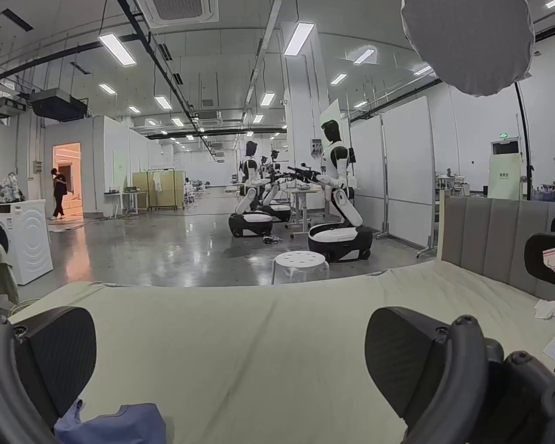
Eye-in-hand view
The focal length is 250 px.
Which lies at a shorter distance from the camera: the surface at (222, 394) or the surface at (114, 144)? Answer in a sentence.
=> Measured from the camera, the closer of the surface at (222, 394) and the surface at (114, 144) is the surface at (222, 394).
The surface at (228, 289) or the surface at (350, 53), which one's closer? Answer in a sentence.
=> In this photo, of the surface at (350, 53) and the surface at (228, 289), the one closer to the camera is the surface at (228, 289).
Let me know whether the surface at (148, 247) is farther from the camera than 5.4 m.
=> no
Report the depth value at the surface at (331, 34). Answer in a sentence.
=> The estimated depth of the surface at (331, 34) from the camera is 5.74 m.
